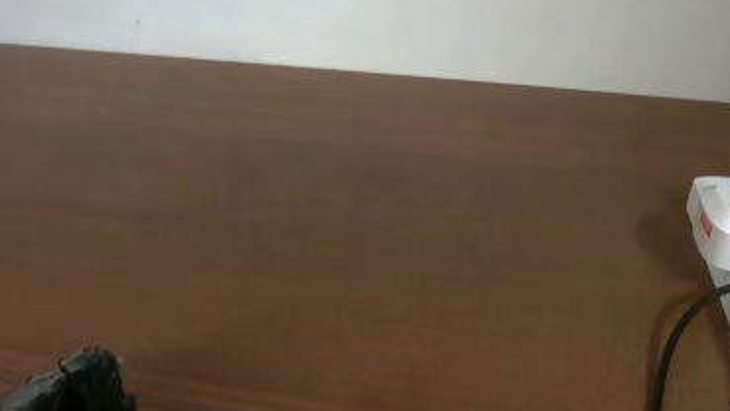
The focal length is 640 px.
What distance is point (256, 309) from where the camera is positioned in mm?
359

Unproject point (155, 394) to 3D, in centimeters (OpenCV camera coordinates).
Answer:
(-9.4, 8.6, 31.4)

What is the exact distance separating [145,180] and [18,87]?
0.737ft

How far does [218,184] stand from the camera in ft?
1.52

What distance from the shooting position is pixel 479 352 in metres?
0.33

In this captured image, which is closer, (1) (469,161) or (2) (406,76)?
(1) (469,161)

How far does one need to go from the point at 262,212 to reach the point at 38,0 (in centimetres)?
40.0

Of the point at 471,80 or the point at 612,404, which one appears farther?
the point at 471,80

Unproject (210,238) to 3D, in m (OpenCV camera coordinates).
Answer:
(-0.093, 0.019, 0.412)

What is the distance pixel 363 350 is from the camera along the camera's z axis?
33.1 centimetres

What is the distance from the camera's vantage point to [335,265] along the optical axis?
38.7 centimetres

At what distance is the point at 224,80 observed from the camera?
0.62 m

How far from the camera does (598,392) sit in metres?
0.30

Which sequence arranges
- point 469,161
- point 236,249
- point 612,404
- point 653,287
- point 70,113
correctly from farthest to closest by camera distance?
point 70,113
point 469,161
point 236,249
point 653,287
point 612,404

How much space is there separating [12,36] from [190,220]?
0.41 m

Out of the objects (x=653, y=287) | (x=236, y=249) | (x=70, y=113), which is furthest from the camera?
(x=70, y=113)

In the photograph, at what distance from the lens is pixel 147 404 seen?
1.016ft

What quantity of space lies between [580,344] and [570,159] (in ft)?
0.65

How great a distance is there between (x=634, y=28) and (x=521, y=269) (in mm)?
303

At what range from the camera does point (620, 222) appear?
1.366ft

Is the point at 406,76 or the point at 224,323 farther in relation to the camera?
the point at 406,76

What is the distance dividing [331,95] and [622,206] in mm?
278

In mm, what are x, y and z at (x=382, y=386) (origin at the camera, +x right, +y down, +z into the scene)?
(10, 85, 312)
